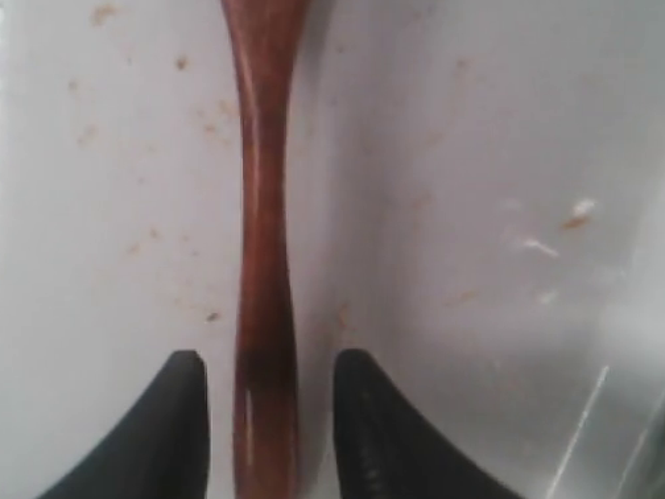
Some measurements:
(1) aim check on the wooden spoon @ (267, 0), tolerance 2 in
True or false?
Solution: false
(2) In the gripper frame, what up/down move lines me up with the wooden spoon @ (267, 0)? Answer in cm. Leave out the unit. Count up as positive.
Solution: 7.4
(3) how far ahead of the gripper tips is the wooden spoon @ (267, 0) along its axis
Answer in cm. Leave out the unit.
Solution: 1.1
